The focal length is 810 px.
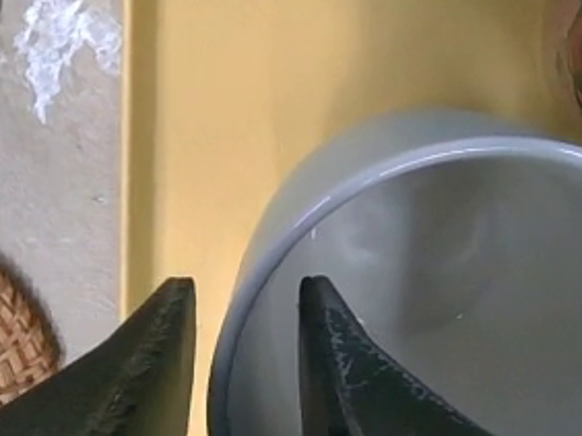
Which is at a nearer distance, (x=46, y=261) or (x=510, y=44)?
(x=510, y=44)

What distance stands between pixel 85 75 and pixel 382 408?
0.507 ft

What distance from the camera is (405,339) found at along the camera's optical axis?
218 millimetres

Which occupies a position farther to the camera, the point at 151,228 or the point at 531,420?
the point at 151,228

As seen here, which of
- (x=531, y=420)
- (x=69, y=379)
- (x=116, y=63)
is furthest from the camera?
(x=116, y=63)

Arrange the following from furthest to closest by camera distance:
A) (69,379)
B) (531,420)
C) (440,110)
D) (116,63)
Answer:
1. (116,63)
2. (440,110)
3. (531,420)
4. (69,379)

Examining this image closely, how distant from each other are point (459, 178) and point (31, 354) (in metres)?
0.13

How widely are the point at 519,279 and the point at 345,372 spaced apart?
0.11m

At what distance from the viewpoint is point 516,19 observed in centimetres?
20.5

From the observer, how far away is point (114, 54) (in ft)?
0.70

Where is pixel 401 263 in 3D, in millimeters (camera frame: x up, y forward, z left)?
(-12, 215, -29)

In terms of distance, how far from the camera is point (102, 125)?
0.22 m

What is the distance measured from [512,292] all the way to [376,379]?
112mm

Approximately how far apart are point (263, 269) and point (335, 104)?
0.11 m

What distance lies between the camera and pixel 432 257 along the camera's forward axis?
214 millimetres

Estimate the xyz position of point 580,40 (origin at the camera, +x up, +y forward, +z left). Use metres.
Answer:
(0.032, 0.140, -0.052)

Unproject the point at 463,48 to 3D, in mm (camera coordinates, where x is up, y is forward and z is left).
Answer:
(44, 207, -45)

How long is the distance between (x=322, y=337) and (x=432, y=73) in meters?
0.12

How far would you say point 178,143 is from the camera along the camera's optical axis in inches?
8.47

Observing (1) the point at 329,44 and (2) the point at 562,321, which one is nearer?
(2) the point at 562,321

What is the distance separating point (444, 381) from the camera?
20.2 centimetres

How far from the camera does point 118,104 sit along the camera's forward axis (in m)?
0.22

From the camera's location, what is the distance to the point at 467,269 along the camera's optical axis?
0.21m
